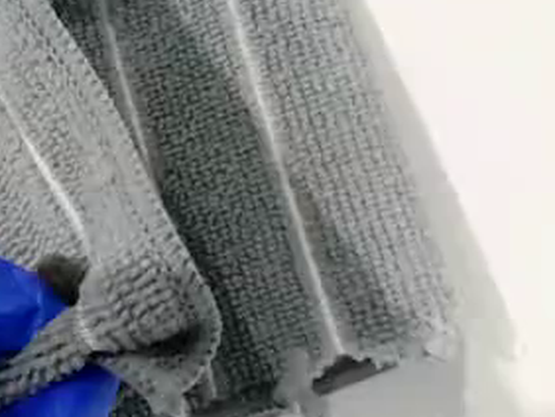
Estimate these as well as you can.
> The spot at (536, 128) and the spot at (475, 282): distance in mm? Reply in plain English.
Roughly 33 mm.
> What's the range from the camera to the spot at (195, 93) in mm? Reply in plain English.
Estimated at 169 mm.
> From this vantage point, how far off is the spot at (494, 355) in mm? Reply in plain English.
It's roughly 185 mm from the lens.
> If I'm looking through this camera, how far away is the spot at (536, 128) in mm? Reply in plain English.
It's roughly 172 mm from the lens.
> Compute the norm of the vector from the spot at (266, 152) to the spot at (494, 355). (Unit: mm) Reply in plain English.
That's roughly 63 mm.
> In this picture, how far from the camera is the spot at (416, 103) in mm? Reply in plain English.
The depth is 178 mm.
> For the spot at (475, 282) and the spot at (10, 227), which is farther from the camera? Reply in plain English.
That would be the spot at (475, 282).
